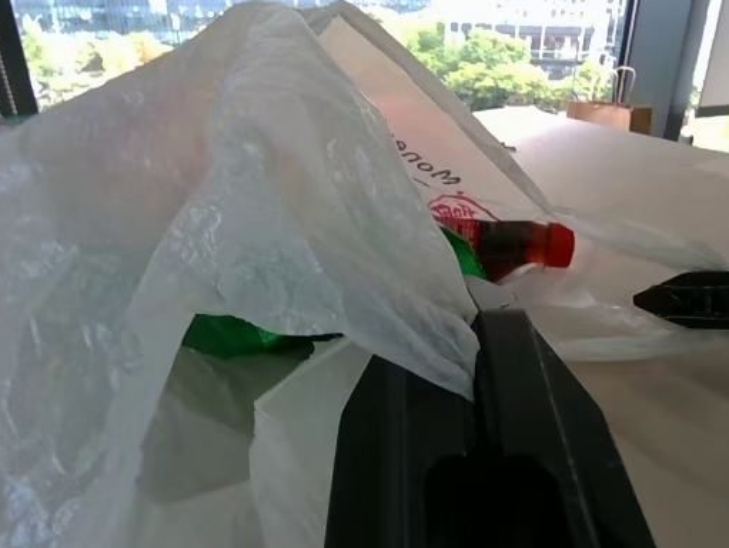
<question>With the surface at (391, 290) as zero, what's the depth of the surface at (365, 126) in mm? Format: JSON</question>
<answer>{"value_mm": 21}</answer>
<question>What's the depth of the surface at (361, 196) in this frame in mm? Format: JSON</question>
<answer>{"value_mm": 83}</answer>
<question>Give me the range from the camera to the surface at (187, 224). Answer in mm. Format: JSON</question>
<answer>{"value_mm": 85}</answer>
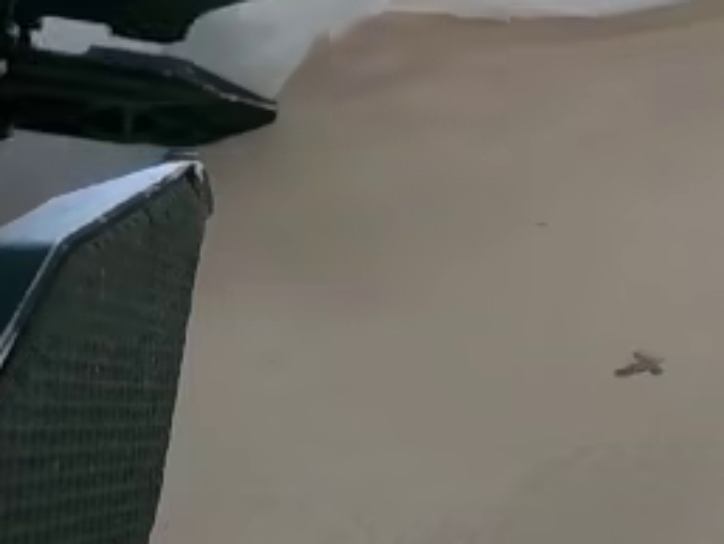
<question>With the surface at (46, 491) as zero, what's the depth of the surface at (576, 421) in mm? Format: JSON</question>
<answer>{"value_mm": 131}</answer>
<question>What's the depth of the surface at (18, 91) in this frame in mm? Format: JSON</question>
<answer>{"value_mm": 291}</answer>
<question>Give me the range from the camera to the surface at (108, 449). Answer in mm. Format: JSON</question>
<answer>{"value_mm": 82}</answer>
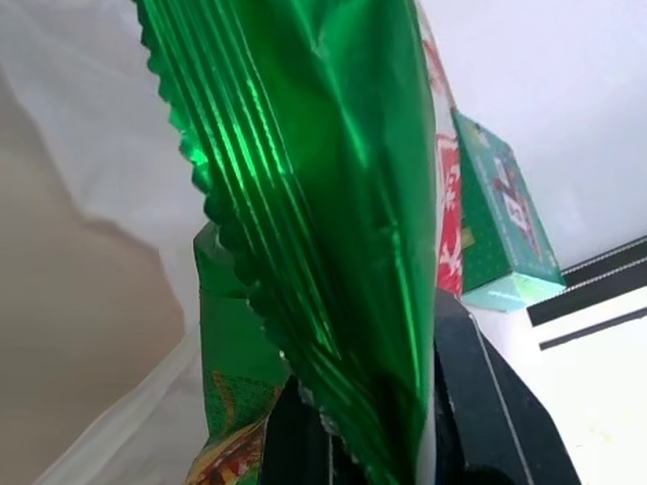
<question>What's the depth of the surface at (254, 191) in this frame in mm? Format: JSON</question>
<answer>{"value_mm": 60}</answer>
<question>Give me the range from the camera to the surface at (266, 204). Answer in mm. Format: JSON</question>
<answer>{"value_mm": 60}</answer>
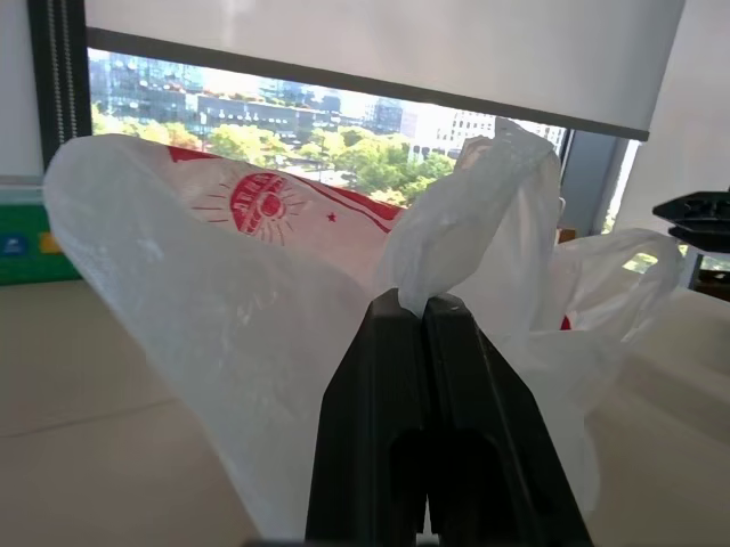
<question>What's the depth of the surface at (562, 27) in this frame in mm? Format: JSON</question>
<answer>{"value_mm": 979}</answer>
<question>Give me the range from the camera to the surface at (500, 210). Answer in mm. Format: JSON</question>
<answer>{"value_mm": 98}</answer>
